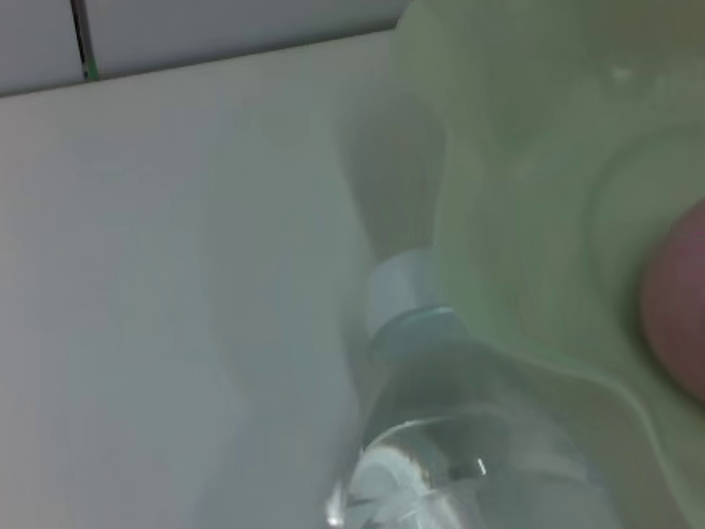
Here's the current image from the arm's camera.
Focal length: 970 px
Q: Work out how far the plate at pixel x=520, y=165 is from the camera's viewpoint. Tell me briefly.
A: The range from the camera to the plate at pixel x=520, y=165 is 29.3 centimeters.
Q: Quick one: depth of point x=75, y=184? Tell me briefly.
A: In camera coordinates, point x=75, y=184 has a depth of 27.6 centimeters.
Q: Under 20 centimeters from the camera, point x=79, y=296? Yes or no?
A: no
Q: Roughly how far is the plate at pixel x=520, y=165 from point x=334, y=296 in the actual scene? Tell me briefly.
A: Between the plate at pixel x=520, y=165 and point x=334, y=296, the distance is 7.1 centimeters.
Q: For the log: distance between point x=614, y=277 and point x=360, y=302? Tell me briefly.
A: Point x=360, y=302 lies at a distance from point x=614, y=277 of about 7.3 centimeters.
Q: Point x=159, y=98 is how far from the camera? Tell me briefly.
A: Along the camera's viewing axis, point x=159, y=98 is 29.4 centimeters out.
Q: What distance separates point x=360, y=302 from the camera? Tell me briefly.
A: Along the camera's viewing axis, point x=360, y=302 is 26.6 centimeters out.
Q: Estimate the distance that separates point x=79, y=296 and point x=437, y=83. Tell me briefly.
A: Point x=79, y=296 and point x=437, y=83 are 12.0 centimeters apart.
